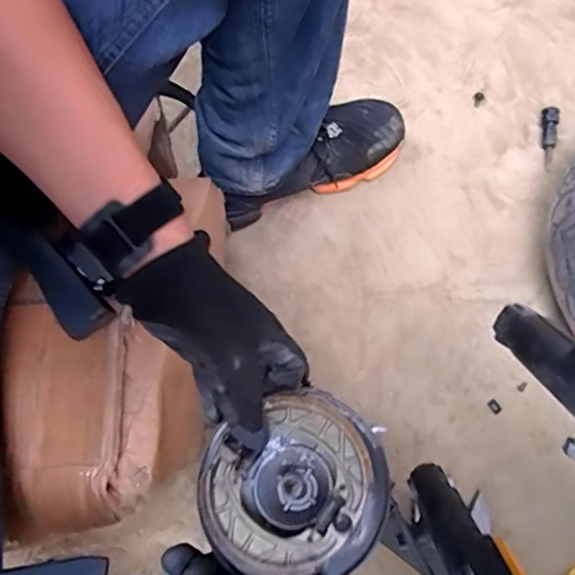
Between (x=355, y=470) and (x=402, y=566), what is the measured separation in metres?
0.330

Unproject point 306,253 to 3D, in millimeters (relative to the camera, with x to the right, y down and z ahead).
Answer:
(25, -43, 717)

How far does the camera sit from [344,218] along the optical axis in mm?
715

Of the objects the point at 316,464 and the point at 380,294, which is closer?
the point at 316,464

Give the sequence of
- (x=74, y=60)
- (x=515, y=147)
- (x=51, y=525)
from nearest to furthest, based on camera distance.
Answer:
(x=74, y=60) < (x=51, y=525) < (x=515, y=147)

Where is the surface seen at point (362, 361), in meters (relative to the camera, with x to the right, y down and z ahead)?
(0.091, 0.090, 0.682)

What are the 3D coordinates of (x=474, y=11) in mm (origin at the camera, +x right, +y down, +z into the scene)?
(257, -379, 786)

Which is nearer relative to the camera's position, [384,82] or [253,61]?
[253,61]

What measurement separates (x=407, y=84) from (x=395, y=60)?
0.122 ft

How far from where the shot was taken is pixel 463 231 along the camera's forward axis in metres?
0.711

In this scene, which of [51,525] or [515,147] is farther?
[515,147]

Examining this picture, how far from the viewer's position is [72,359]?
47.1 cm

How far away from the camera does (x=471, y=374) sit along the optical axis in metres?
0.665

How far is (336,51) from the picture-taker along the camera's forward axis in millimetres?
516

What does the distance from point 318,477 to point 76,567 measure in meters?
0.162

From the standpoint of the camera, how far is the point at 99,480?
434mm

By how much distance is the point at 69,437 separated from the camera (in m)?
0.445

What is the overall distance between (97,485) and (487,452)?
1.432 ft

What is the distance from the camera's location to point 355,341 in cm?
68.9

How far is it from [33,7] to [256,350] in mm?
217

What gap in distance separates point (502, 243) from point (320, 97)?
31.4 cm

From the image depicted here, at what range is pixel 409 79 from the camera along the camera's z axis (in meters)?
0.766

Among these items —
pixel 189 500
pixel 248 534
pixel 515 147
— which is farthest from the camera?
pixel 515 147
